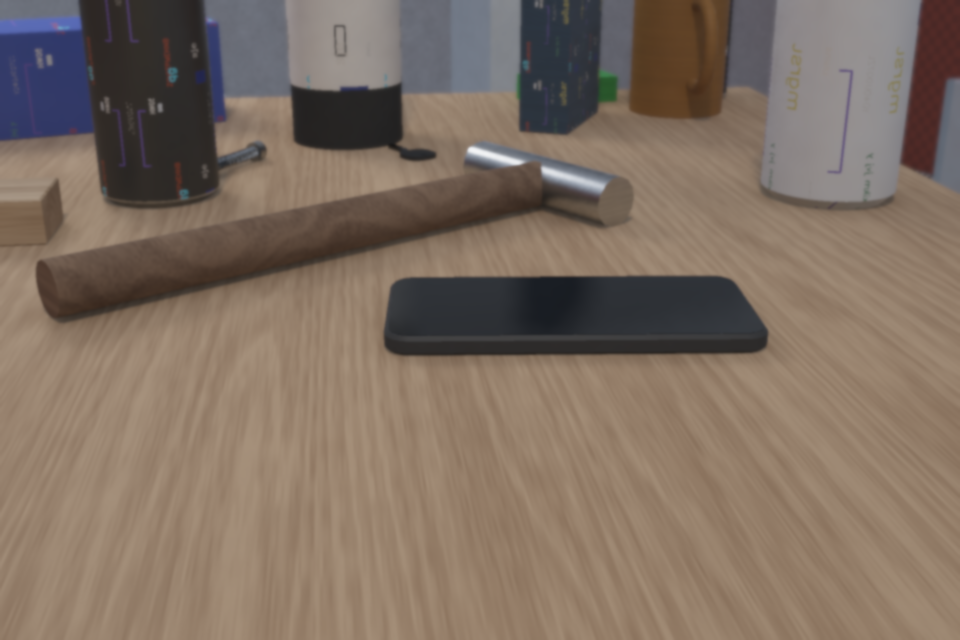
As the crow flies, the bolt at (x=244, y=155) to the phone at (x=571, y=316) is 340mm.
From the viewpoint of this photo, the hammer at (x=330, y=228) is 547mm away.
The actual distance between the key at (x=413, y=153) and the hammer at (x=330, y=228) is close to 220mm.
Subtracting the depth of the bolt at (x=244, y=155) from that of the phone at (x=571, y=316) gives -267mm.
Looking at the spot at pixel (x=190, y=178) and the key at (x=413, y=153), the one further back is the key at (x=413, y=153).
